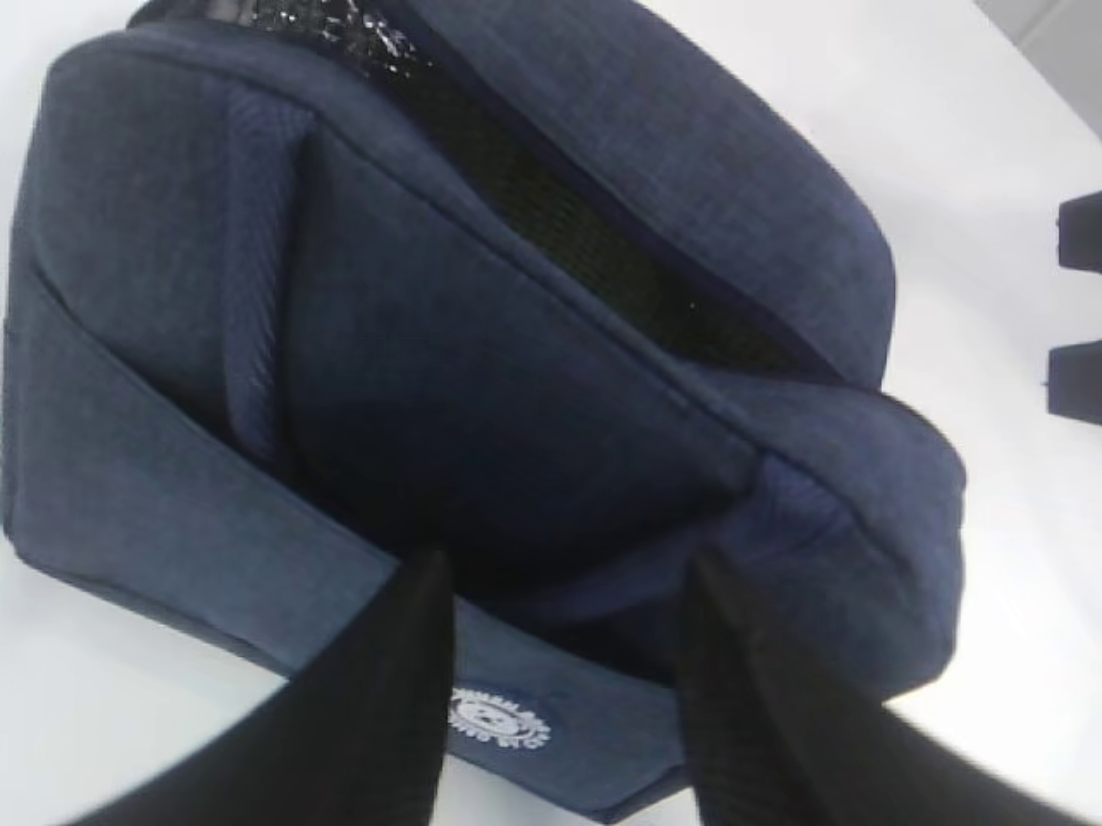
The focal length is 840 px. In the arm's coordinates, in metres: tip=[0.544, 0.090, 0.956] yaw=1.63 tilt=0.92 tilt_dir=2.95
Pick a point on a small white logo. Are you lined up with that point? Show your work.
Small white logo: at (484, 715)
Where the gripper would land, going straight down: (382, 747)
Offset right in the picture ≈ 0.015 m
Offset up in the picture ≈ 0.001 m
Picture right, in the arm's axes = (cos(yaw), sin(yaw)) = (cos(1.63), sin(1.63)) = (-0.059, 0.998)
Picture up, in the arm's axes = (-sin(yaw), cos(yaw)) = (-0.998, -0.059)
Move = offset right * picture right + offset up * picture up = 0.015 * (-0.059, 0.998) + 0.001 * (-0.998, -0.059) = (-0.002, 0.015) m
Goal = tip + move = (0.544, 0.090) + (-0.002, 0.015) = (0.542, 0.105) m
Length of the move = sqrt((-0.002)^2 + 0.015^2) = 0.015 m
Lined up (within 0.02 m)? 0.015 < 0.02, so yes
